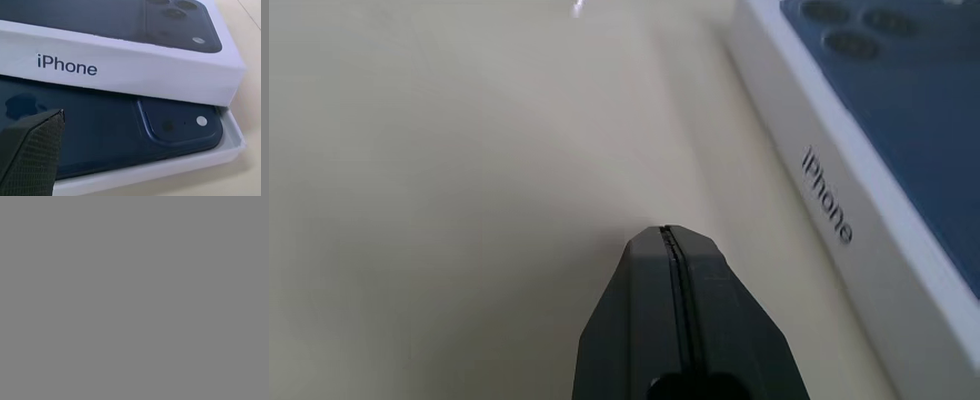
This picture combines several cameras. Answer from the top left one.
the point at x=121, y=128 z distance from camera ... 14.9cm
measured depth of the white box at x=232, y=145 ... 16.1cm
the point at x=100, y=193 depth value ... 13.9cm
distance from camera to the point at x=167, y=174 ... 14.8cm
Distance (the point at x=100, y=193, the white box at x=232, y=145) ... 7.6cm
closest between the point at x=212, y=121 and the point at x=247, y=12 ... the point at x=212, y=121
